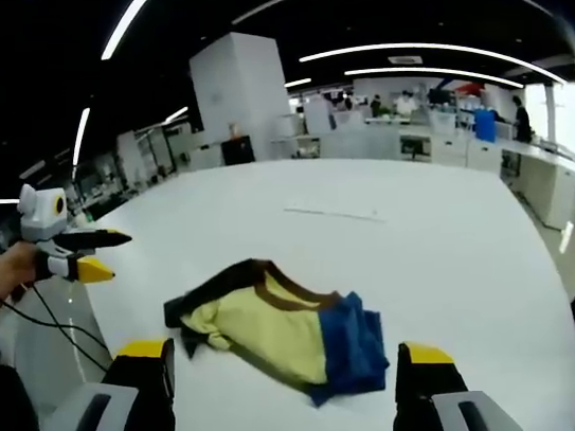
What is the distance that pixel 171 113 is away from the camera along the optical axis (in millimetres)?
4804

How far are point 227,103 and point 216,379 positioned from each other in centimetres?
324.4

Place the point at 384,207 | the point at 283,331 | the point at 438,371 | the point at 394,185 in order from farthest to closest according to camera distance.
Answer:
the point at 394,185
the point at 384,207
the point at 283,331
the point at 438,371

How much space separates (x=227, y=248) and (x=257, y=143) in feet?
8.729

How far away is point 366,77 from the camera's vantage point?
17.411ft

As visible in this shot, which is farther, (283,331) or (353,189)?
(353,189)

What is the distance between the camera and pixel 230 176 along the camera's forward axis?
4.208 feet

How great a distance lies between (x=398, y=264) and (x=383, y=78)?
665.5 cm

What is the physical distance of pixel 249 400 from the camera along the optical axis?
0.185m

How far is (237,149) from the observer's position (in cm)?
285.7

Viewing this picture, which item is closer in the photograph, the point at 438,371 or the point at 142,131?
the point at 438,371

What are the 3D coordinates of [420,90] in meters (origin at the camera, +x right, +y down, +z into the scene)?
(3.525, -3.431, 4.558)

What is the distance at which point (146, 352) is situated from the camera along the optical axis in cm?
6.8

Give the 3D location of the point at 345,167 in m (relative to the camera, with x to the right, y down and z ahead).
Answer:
(0.262, -0.218, 0.980)

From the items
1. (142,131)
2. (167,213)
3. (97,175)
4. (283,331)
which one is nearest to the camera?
(283,331)

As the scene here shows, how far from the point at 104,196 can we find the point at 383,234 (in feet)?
18.619

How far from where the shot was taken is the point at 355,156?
113.7 centimetres

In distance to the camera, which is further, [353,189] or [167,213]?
[167,213]

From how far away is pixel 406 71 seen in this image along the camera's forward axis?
15.435ft

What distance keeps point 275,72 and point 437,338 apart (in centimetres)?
374.3

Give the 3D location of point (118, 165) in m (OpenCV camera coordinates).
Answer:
(-4.101, -1.352, 4.281)

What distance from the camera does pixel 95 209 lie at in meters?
3.540

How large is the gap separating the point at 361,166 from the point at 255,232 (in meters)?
0.627
